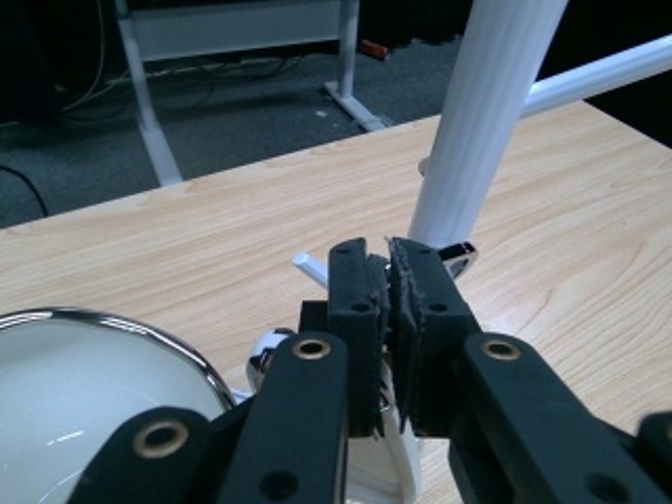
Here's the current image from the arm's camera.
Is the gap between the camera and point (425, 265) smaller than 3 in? Nope.
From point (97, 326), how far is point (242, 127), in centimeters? 153.7 cm.
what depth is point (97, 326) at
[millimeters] 170 mm.
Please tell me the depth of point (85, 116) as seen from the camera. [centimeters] 161.2 cm.
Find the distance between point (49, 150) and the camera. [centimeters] 146.4 cm.
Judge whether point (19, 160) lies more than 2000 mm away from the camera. Nope.
